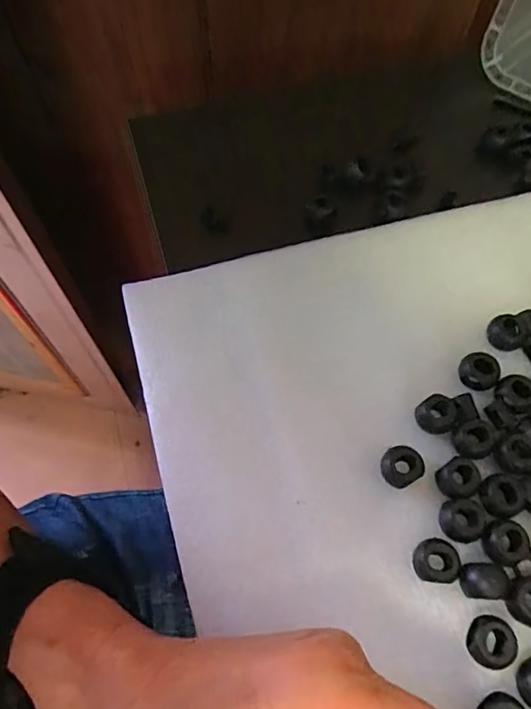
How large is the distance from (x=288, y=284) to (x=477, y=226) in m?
0.108

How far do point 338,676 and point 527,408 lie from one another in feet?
0.486

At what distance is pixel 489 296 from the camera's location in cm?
26.8

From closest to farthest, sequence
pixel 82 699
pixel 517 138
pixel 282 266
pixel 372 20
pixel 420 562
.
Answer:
pixel 82 699 < pixel 420 562 < pixel 282 266 < pixel 517 138 < pixel 372 20

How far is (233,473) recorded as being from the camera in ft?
0.780

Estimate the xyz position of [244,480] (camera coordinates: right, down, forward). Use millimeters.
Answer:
(-9, 55, 237)

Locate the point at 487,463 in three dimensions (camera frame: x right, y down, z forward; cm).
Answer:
(9.6, 4.7, 23.3)

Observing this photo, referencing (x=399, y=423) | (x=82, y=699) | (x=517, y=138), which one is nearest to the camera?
(x=82, y=699)

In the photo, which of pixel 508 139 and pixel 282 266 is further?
pixel 508 139

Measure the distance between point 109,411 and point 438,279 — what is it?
78.7cm

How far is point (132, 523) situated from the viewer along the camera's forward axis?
410 mm

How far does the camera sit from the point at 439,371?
25.1cm

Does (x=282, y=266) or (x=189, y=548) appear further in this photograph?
(x=282, y=266)

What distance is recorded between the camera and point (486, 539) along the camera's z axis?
0.217m

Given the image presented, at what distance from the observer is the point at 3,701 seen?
0.199 m

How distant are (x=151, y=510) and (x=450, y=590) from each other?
10.37 inches

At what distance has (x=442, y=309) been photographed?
26.2 centimetres

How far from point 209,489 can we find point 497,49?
32.1cm

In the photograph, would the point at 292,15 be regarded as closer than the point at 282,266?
No

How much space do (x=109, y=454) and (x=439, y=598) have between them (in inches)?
34.43

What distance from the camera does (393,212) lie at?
29.5cm

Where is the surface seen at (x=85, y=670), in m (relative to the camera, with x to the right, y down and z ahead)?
(-0.056, 0.098, 0.169)

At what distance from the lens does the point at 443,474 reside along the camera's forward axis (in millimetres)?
229
